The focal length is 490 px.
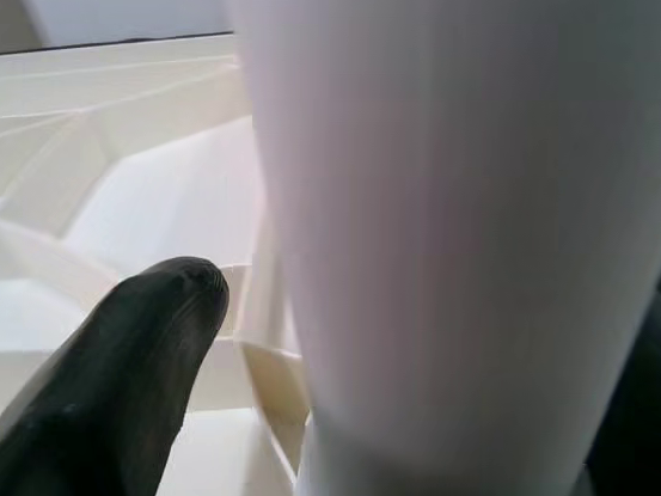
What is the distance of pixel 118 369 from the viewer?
6.0cm

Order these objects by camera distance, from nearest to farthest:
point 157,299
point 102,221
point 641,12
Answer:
1. point 641,12
2. point 157,299
3. point 102,221

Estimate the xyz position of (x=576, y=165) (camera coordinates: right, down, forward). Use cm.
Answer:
(2.6, -0.9, 5.1)

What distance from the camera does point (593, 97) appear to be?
4.8 cm

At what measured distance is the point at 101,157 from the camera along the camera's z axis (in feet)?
0.953

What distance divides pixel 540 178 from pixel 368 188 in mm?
19

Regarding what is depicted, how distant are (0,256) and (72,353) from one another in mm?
186

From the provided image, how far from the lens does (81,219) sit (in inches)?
9.57

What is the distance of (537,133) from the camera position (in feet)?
0.162

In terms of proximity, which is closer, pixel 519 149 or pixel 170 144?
pixel 519 149

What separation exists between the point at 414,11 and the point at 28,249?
21.6 centimetres

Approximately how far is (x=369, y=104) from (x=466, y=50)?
0.011 meters

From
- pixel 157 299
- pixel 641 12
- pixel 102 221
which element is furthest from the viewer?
pixel 102 221

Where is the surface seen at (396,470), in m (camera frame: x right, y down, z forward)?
(0.008, 0.028, 0.063)

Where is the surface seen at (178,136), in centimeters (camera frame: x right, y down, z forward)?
(-10.0, -7.3, 31.4)

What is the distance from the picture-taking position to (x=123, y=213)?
0.812 feet

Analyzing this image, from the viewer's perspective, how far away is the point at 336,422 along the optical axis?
6.8 cm

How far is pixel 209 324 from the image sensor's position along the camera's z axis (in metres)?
0.088

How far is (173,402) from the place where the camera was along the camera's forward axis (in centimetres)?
7.1

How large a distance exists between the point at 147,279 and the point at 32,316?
14.1 cm

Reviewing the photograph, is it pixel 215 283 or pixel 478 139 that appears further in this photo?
pixel 215 283

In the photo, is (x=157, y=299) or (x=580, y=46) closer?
(x=580, y=46)
